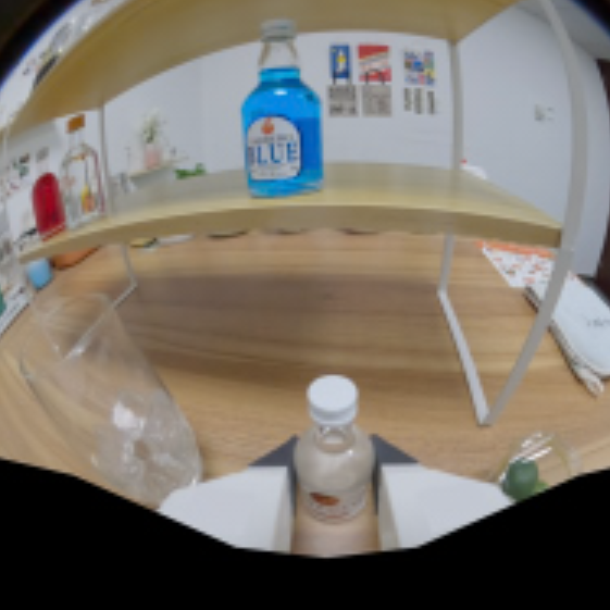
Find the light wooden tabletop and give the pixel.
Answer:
(305, 318)

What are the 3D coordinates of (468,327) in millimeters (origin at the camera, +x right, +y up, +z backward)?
(177, -26, -275)

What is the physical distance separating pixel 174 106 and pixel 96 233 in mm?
1835

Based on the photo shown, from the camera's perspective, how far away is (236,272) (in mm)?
431

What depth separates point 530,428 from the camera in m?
0.159

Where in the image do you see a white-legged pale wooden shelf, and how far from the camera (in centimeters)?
(353,203), 10.9 centimeters

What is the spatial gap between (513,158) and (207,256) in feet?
6.819

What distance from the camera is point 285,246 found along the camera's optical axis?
502mm

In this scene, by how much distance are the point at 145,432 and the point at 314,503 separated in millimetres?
86

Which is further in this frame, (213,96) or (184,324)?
(213,96)

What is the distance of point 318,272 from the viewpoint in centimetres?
40.8

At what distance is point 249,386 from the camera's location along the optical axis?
0.784 ft

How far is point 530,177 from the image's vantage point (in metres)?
1.418

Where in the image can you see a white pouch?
(588, 327)

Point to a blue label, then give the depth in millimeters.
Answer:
[275, 151], 113 millimeters

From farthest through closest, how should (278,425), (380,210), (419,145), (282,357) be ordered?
(419,145)
(282,357)
(278,425)
(380,210)

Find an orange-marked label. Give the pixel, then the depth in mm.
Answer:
(334,500), 104 mm

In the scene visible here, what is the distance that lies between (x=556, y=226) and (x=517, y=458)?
0.402 ft

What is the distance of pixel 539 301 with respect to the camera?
271 millimetres

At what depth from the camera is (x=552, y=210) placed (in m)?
1.483

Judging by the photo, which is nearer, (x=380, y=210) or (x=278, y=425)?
(x=380, y=210)

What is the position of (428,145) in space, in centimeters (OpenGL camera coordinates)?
(78.9, 104.9, -151.9)
